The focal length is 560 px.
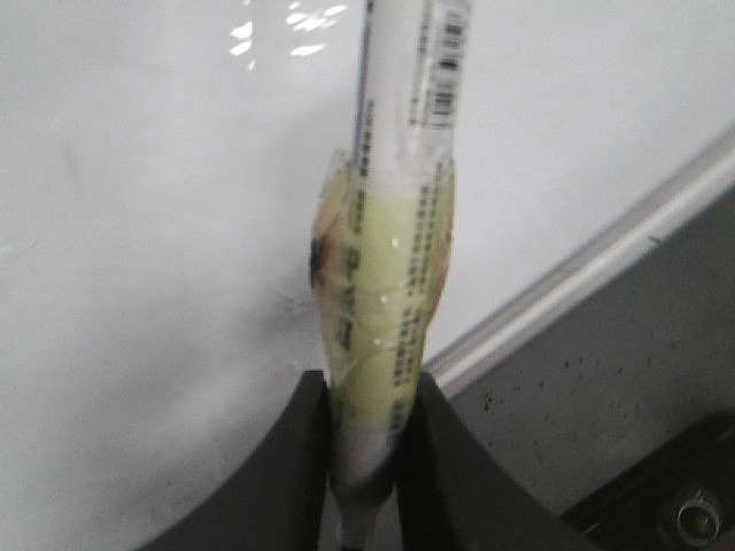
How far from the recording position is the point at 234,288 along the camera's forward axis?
0.180 metres

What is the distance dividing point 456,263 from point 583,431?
2.885 ft

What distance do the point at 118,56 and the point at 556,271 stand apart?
159mm

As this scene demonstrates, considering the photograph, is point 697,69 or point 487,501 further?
point 697,69

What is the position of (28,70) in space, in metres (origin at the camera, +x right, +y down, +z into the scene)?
(-0.084, -0.045, 0.141)

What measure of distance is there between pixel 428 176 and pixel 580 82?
0.125 meters

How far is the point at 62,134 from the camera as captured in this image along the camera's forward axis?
0.489ft

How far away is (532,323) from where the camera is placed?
21.4 centimetres

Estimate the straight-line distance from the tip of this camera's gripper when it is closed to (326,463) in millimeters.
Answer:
20

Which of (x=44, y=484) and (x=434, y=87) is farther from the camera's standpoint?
(x=44, y=484)

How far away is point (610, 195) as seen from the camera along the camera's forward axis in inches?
8.03

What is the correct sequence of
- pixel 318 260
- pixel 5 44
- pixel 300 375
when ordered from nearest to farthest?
pixel 318 260 → pixel 5 44 → pixel 300 375

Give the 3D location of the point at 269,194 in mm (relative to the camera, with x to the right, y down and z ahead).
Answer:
(-30, -18, 171)

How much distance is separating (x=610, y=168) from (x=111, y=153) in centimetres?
16.0

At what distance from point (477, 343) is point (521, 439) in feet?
2.766

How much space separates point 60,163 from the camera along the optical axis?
15.1 cm

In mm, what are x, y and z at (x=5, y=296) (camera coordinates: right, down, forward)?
(-102, 12, 160)

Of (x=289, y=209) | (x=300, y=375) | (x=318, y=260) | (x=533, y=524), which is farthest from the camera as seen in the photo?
(x=300, y=375)

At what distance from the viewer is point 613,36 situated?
18.0 centimetres

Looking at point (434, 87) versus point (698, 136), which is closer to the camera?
point (434, 87)

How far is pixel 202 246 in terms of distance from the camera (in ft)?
0.562

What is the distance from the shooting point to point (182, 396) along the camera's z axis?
0.191 meters

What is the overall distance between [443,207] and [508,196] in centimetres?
11.2

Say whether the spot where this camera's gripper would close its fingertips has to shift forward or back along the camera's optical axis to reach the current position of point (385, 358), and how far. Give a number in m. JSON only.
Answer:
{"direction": "back", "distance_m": 0.025}

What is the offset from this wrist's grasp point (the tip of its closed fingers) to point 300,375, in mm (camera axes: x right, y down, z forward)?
(-24, 10, 83)

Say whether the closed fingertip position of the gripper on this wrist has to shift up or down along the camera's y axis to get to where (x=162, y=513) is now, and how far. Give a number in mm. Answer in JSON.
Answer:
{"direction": "down", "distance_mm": 62}

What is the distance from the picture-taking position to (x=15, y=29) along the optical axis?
0.450 feet
